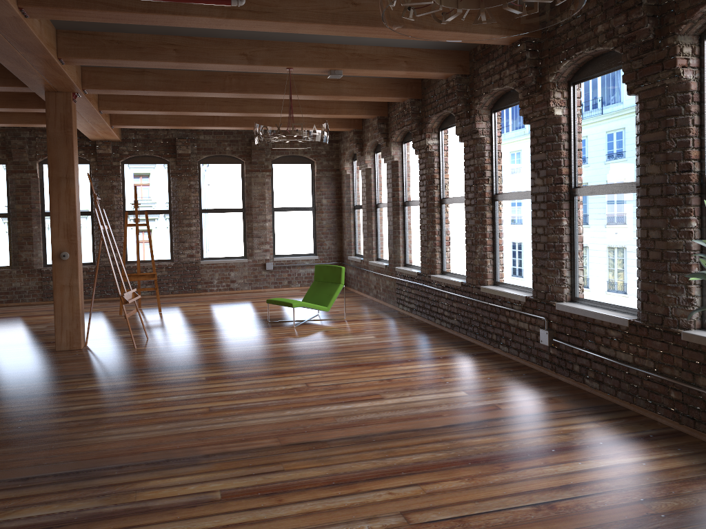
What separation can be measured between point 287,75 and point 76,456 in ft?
17.6

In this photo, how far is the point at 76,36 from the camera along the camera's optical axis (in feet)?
19.4

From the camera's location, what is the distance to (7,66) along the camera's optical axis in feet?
19.7

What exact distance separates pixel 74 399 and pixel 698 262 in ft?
16.6

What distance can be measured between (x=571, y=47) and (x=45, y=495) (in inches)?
198

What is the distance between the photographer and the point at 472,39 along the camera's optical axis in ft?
9.09

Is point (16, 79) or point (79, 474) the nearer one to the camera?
point (79, 474)

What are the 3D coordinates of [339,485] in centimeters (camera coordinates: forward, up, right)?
(348, -142, -8)

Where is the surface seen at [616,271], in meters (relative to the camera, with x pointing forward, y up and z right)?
(5.04, -0.29, 2.18)

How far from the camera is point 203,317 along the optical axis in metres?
9.56

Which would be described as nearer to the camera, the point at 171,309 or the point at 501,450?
the point at 501,450

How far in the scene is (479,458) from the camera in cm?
380

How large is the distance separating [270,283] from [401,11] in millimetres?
10505

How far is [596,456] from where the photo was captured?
3.79 m

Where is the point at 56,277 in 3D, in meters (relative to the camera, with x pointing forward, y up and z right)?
(7.26, -0.49, -3.52)

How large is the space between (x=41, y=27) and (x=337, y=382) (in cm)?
404

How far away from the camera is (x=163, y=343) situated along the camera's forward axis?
7.60 metres

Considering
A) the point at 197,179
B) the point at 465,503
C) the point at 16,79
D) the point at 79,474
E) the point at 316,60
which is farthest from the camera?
the point at 197,179

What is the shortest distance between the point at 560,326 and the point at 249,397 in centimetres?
283

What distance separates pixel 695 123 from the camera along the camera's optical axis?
4148 mm

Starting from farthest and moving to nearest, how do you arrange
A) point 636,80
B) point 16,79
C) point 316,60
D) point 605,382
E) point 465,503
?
1. point 16,79
2. point 316,60
3. point 605,382
4. point 636,80
5. point 465,503

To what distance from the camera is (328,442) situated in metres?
4.13
